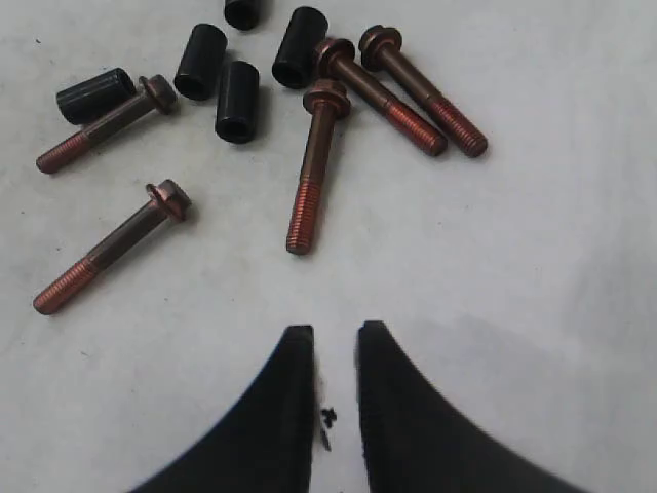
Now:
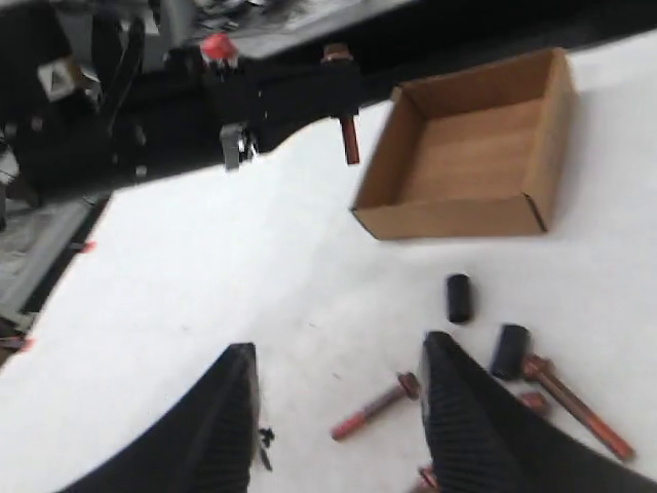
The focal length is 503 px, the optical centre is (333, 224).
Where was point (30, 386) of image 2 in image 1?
out of view
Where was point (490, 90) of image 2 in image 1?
out of view
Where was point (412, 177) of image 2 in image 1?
out of view
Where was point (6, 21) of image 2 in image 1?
moved
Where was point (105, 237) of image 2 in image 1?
out of view
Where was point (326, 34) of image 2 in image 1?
out of view
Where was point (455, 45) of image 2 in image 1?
out of view
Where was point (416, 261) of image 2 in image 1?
out of view
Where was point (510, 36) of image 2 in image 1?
out of view
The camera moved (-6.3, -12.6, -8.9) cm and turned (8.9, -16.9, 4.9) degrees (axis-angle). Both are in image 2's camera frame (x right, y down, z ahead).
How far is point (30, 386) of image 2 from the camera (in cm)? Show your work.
Same point in image 1: out of view, so can't triangulate
Estimated depth ≈ 58.7 cm
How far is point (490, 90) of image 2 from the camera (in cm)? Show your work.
Same point in image 1: out of view, so can't triangulate
Estimated depth ≈ 46.3 cm
